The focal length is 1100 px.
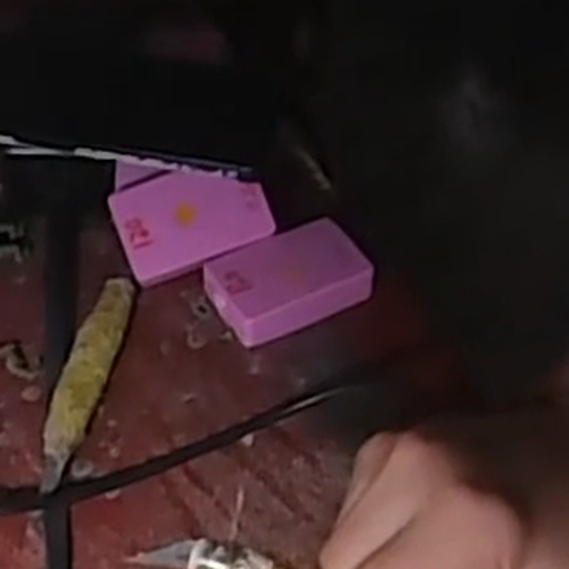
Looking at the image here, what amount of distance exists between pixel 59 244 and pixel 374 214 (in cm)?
130.7

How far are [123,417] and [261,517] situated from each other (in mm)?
75

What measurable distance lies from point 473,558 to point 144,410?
20.5 centimetres

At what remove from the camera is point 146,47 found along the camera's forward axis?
61.3 centimetres

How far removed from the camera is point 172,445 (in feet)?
1.496

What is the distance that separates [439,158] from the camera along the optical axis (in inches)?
74.59

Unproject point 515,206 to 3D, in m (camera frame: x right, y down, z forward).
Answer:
(0.392, -0.131, 1.846)

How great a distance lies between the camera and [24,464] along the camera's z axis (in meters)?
0.449

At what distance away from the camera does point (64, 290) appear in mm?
524

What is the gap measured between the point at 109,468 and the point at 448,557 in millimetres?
188

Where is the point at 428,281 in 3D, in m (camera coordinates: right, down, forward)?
(0.238, -0.005, 1.813)

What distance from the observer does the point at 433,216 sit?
72.42 inches

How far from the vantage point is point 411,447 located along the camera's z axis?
317mm

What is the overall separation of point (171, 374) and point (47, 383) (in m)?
0.052

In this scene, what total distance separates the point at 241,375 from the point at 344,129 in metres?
1.396

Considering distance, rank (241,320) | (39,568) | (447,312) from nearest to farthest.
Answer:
(39,568), (241,320), (447,312)

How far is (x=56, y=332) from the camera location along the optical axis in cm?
50.4

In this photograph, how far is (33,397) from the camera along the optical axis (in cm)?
47.5

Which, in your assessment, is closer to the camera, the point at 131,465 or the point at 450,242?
the point at 131,465

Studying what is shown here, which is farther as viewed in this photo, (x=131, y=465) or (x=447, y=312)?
(x=447, y=312)

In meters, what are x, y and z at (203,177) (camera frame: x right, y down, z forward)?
(-0.037, -0.049, 0.508)

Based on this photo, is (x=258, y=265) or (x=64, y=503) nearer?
(x=64, y=503)

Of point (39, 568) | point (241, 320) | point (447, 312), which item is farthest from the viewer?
point (447, 312)
